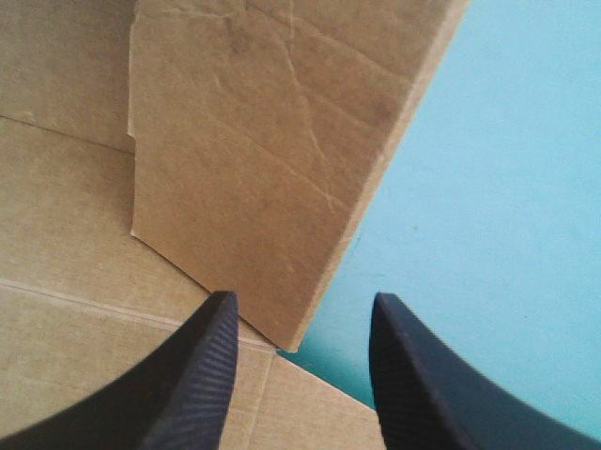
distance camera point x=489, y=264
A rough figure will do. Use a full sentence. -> In this image, the depth of point x=489, y=264 is roughly 292 mm.
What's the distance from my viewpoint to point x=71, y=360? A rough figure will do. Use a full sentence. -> The camera depth at point x=71, y=360 is 257 mm.
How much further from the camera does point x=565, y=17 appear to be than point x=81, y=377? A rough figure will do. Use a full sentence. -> Taking point x=81, y=377 as the reference, point x=565, y=17 is farther away by 51 mm.
